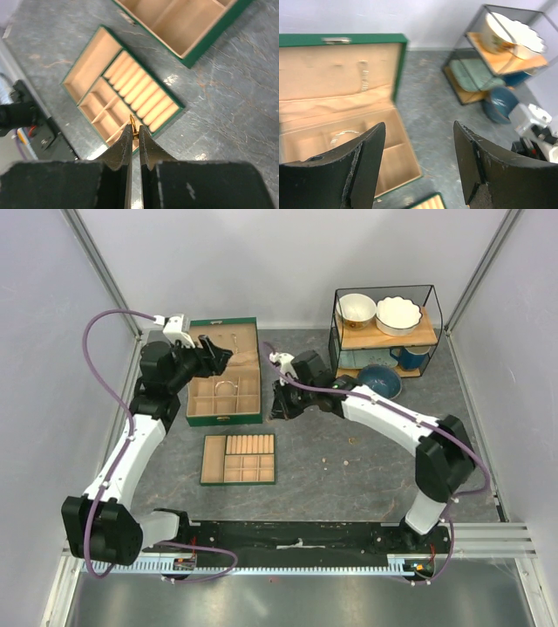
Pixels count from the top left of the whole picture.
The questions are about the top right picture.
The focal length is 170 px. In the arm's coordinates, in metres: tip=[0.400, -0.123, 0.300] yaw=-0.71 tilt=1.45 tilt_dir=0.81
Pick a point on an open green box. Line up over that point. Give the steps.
Open green box: pixel (400, 64)
Spot straight below the gripper: (376, 178)
Offset right in the picture ≈ 0.002 m
Offset up in the picture ≈ 0.184 m
Picture right, in the arm's axes = (cos(yaw), sin(yaw)) = (cos(-0.71), sin(-0.71)) = (0.758, -0.652)
Picture up, in the arm's axes = (-sin(yaw), cos(yaw)) = (0.652, 0.758)
Move = offset right × picture right + offset up × picture up = 0.002 × (0.758, -0.652) + 0.184 × (0.652, 0.758) = (0.121, 0.138) m
Target = tip + move = (0.400, -0.123) + (0.121, 0.138) = (0.521, 0.015) m
Distance to move = √(0.121² + 0.138²) = 0.184 m
Lined up before moving (within 0.02 m)? 0.184 ≥ 0.02, so no
